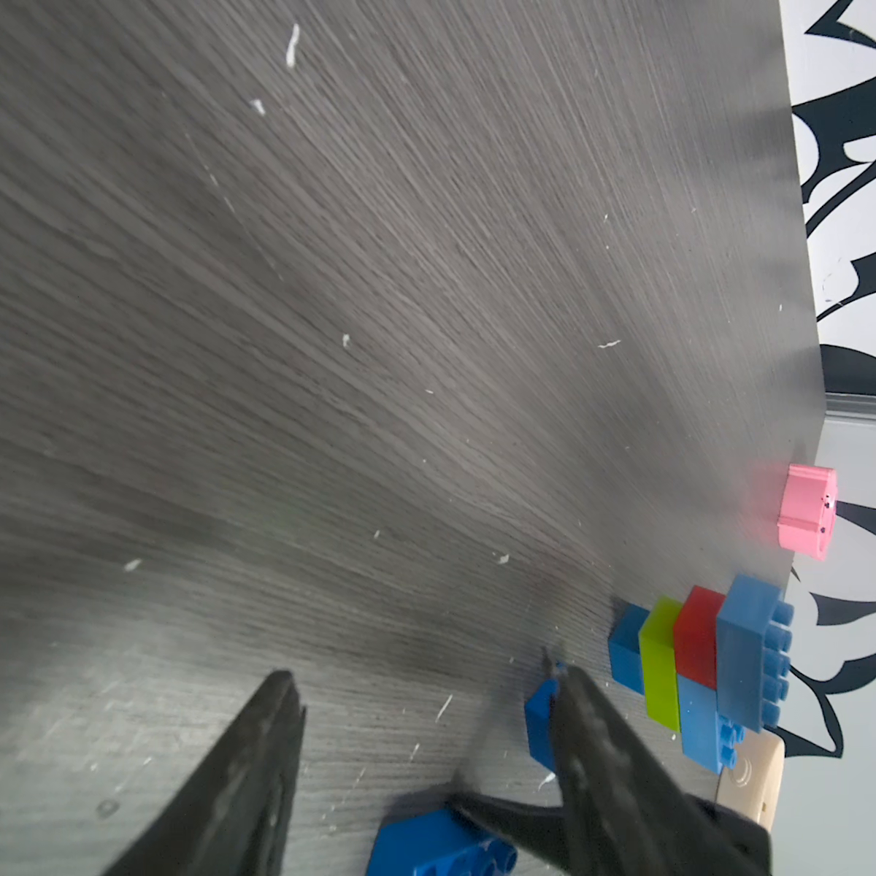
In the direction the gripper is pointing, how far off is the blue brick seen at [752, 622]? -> Around 9.8cm
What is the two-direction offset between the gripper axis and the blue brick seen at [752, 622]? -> 15.3cm right and 9.0cm down
